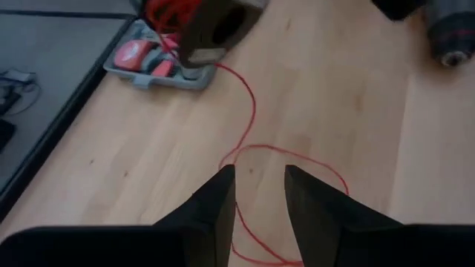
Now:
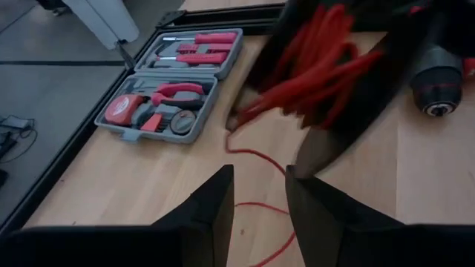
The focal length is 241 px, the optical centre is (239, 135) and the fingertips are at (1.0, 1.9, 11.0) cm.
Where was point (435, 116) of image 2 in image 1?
[449, 65]
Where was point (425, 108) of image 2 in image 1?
[440, 58]
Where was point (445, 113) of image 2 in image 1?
[460, 62]
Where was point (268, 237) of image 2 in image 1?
[275, 178]
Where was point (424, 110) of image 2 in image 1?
[438, 60]
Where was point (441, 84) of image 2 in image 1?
[459, 31]
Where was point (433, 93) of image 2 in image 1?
[450, 42]
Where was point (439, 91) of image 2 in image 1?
[456, 39]
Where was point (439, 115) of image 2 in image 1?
[454, 64]
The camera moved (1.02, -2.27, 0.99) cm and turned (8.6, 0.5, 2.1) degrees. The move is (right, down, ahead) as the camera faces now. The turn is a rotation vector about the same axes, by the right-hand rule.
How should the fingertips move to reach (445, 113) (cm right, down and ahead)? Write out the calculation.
In image 1: (460, 62)
Lens distortion: small
Without the rotation = (460, 62) rotated by (-8.6, -0.5, -2.1) degrees = (446, 93)
Parallax in y = 93 − 113 = -20 px
Pixels from centre = 93 − 135 = -42 px
Depth = (focal length × move down − pixels from centre × move ahead) ÷ parallax = (241 × (-2.27) − (-42) × 0.99) ÷ (-20) = (-547.07 − (-41.58)) ÷ (-20) = -505.49 ÷ (-20) = 25.3 cm
Right of the camera ≈ 22.0 cm
Down from the camera ≈ -2.4 cm
From the fingertips = (right, down, depth) − fingertips = (22.0, -2.4, 25.3) − (1.0, 1.9, 11.0) = (21.0, -4.3, 14.3) cm
Between the fingers? no
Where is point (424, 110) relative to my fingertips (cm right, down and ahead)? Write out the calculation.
In image 1: (438, 60)
Lens distortion: small, but the shift is too small to rely on once the turn is undone
Depth ≈ 27.0 cm
Right of the camera ≈ 21.0 cm
Down from the camera ≈ -2.8 cm
From the fingertips = (right, down, depth) − fingertips = (21.0, -2.8, 27.0) − (1.0, 1.9, 11.0) = (20.0, -4.7, 16.0) cm
Between the fingers? no
